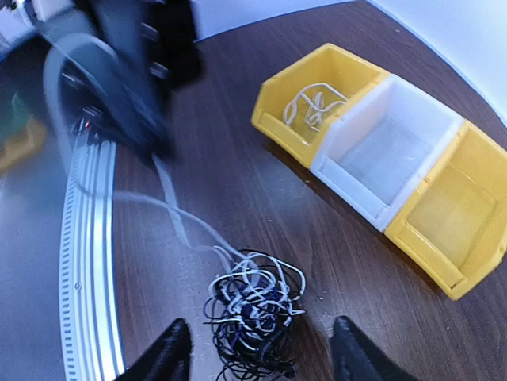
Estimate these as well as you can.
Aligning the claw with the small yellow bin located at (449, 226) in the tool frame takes 245 mm to the right and 71 mm down.
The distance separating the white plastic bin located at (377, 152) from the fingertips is 331 mm.
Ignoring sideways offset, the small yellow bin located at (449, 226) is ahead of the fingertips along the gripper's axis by 178 mm.
